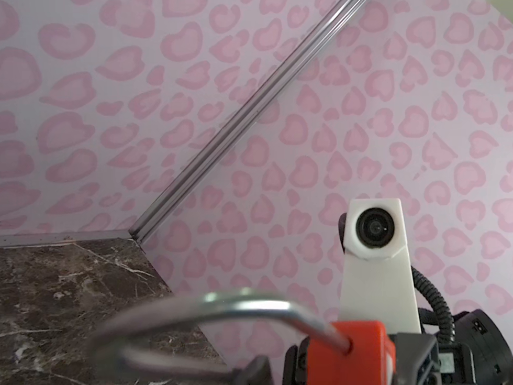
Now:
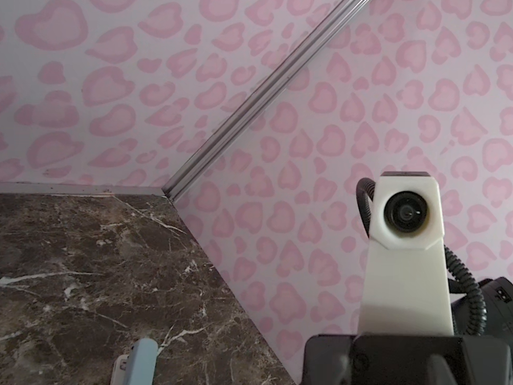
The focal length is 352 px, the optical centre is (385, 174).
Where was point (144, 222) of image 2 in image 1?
[108, 268]
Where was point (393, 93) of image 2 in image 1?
[364, 122]
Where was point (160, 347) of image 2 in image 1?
out of view
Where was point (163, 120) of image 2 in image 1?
[127, 161]
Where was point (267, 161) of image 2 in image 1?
[239, 196]
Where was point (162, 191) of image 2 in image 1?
[129, 234]
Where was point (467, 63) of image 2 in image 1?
[434, 89]
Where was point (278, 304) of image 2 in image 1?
[254, 343]
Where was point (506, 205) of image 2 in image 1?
[480, 226]
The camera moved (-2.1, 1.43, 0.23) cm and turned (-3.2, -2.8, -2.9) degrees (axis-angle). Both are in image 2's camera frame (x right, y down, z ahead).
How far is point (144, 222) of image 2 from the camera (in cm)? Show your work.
In image 1: (108, 268)
Lens distortion: small, but non-square pixels can throw off triangulation
Depth ≈ 69.0 cm
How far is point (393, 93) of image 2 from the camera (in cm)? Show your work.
In image 1: (364, 122)
Lens distortion: small
Corrected for the turn = (364, 122) rotated by (3.2, 2.8, 2.9) degrees = (384, 101)
Shift in x = 384 − 393 = -9 px, too small to triangulate
Depth ≈ 80.9 cm
